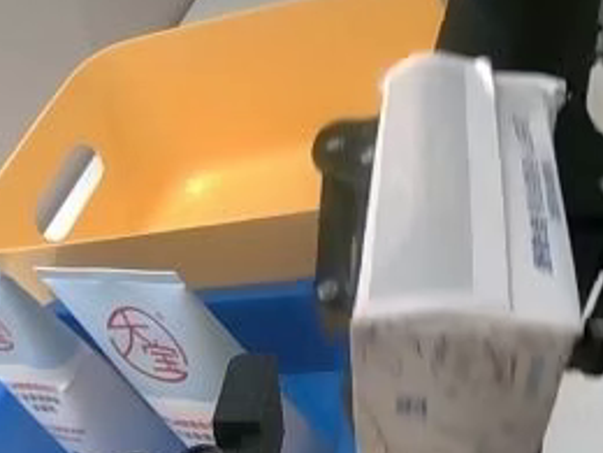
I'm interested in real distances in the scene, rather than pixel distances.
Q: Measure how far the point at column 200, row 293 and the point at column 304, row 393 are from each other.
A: It comes to 8.0 centimeters.
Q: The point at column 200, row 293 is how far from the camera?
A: Approximately 50.7 centimeters.
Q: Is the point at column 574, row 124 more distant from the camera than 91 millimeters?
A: Yes.
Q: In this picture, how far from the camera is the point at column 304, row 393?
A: I'd estimate 51.4 centimeters.
